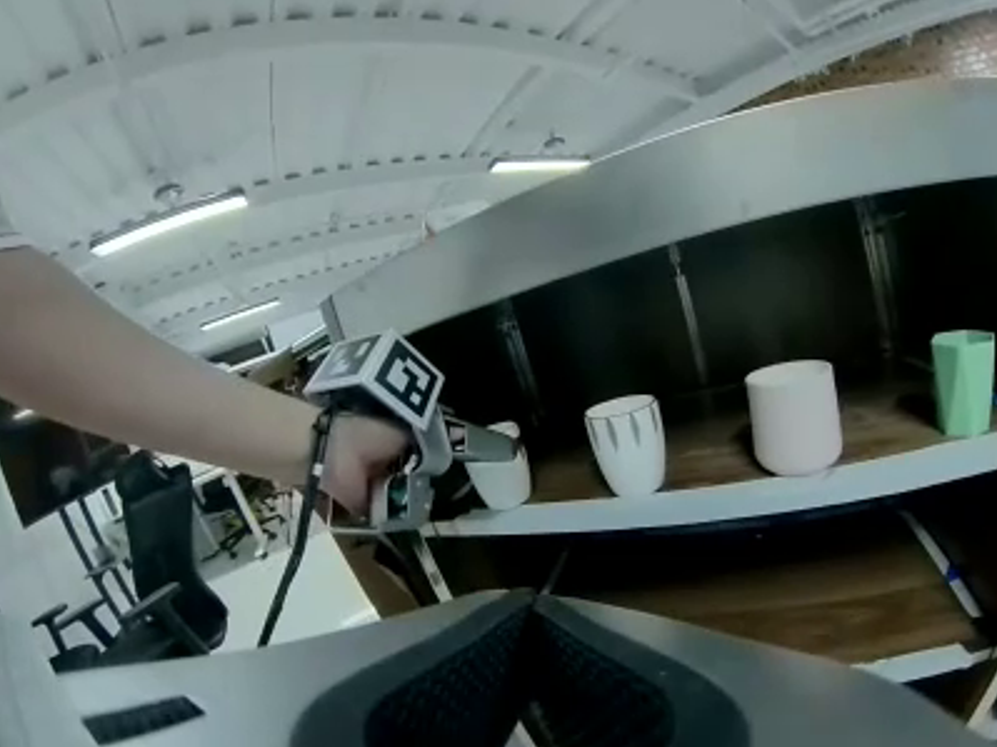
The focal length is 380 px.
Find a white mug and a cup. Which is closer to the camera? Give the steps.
White mug: pixel (503, 483), depth ≈ 44.2 cm
Cup: pixel (625, 425), depth ≈ 35.6 cm
Comparison: 35.6 < 44.2
Closer: cup
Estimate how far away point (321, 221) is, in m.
3.489
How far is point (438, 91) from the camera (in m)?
2.209
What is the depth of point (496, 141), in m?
3.207
